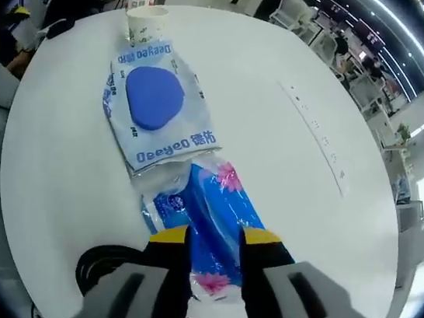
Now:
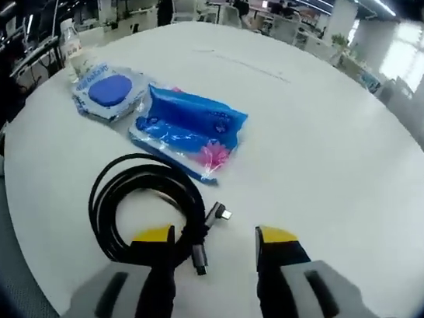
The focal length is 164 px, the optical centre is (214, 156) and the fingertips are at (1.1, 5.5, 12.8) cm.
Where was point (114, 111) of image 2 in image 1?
[140, 147]
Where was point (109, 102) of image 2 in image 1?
[139, 122]
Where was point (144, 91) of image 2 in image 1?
[190, 144]
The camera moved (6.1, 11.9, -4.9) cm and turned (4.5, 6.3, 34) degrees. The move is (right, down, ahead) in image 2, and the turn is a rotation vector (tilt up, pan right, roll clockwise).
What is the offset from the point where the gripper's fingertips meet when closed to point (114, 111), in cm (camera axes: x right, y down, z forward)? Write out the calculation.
Same point in image 1: (140, 147)
Lens distortion: too large to triangulate
Depth by eye ≈ 19.7 cm
Right of the camera ≈ -14.3 cm
Down from the camera ≈ -6.5 cm
Offset = (right, down, depth) - fingertips = (-14.3, -6.5, 19.7) - (1.1, 5.5, 12.8) = (-15.4, -12.0, 6.9) cm
Between the fingers? no
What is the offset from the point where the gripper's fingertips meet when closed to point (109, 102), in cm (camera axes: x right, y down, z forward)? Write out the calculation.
Same point in image 1: (139, 122)
Lens distortion: too large to triangulate
Depth by eye ≈ 21.0 cm
Right of the camera ≈ -16.7 cm
Down from the camera ≈ -8.6 cm
Offset = (right, down, depth) - fingertips = (-16.7, -8.6, 21.0) - (1.1, 5.5, 12.8) = (-17.8, -14.1, 8.2) cm
Between the fingers? no
